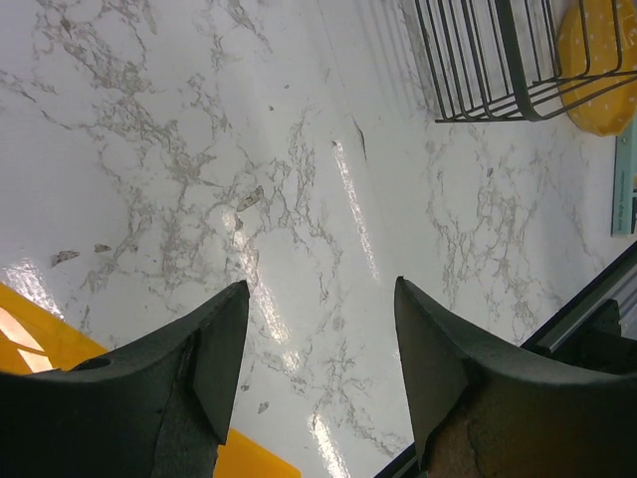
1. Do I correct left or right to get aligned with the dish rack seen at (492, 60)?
The answer is right.
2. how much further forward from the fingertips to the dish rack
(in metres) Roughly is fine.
The dish rack: 0.34 m.
